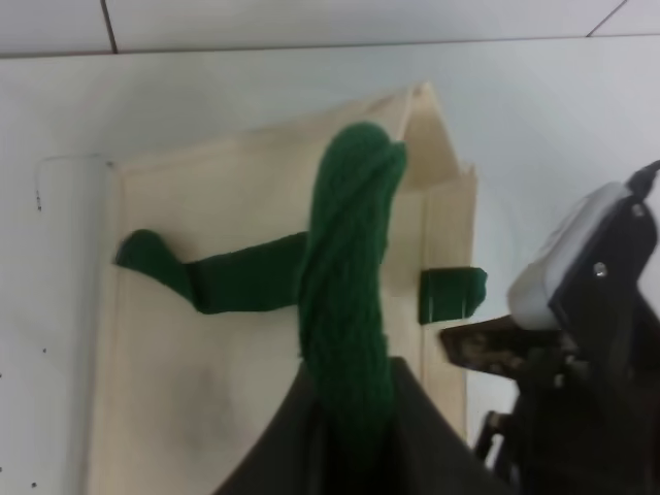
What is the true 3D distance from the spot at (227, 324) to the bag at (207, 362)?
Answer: They're about 27mm apart.
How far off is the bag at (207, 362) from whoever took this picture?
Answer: Maybe 402mm.
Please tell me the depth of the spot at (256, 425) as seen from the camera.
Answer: About 401mm from the camera.
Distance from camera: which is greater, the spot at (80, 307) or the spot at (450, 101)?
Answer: The farther one is the spot at (450, 101).
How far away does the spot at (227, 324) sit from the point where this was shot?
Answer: 408mm or so.
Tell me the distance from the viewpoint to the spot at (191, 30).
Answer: Around 428mm.
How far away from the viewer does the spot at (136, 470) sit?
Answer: About 383mm from the camera.
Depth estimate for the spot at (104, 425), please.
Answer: 386mm, roughly.
